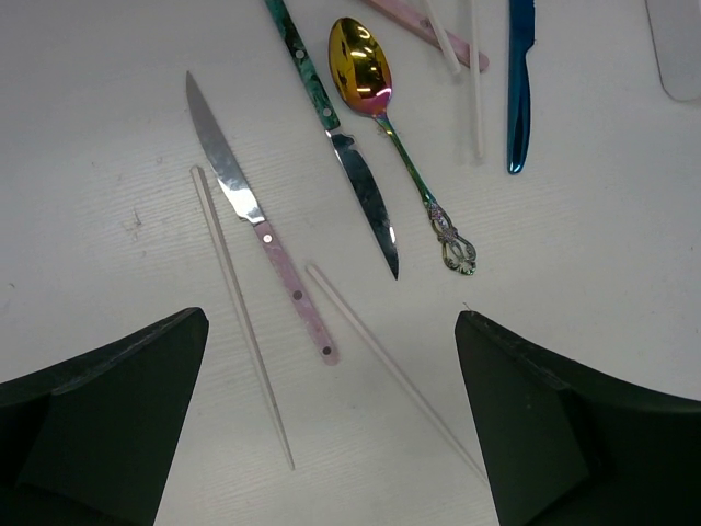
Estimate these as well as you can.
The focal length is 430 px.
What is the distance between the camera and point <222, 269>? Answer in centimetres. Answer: I'd say 30.7cm.
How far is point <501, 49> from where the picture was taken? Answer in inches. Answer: The depth is 13.0in.
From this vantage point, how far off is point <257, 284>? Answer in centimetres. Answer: Somewhere near 31.1cm.
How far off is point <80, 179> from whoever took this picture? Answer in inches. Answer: 11.7in or so.
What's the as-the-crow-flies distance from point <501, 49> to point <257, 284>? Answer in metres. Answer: 0.259m or so.
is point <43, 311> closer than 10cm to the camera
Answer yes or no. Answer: no
